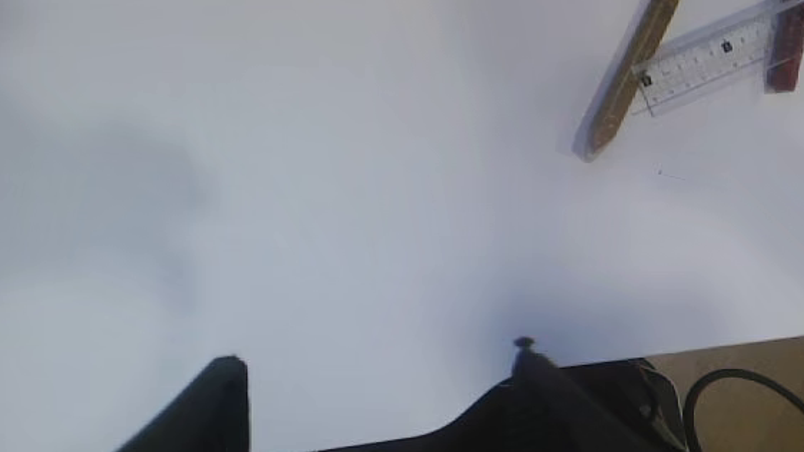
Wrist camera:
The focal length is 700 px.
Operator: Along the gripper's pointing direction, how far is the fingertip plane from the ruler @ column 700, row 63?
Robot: 296 mm.
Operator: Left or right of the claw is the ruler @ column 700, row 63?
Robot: Right.
